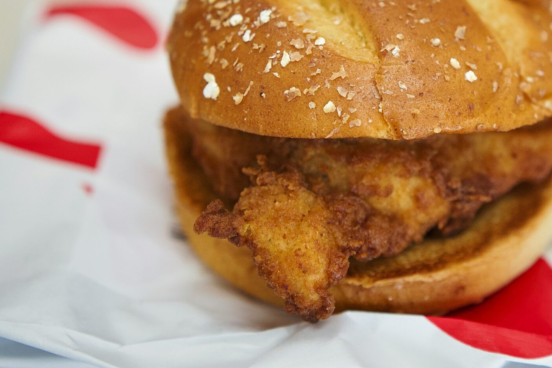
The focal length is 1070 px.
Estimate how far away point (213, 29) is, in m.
0.273
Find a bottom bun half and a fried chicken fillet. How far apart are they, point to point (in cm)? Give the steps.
Bottom bun half: pixel (419, 262), depth: about 27.6 cm
Fried chicken fillet: pixel (375, 96), depth: about 25.4 cm
Difference in the image plane: about 4.4 cm
Depth difference = 27.6 - 25.4 = 2.2 cm
Straight-line distance = sqrt(difference in the image plane^2 + depth difference^2) = sqrt(4.4^2 + 2.2^2) = 4.9 cm
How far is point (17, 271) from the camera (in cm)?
28.1
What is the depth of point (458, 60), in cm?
26.2
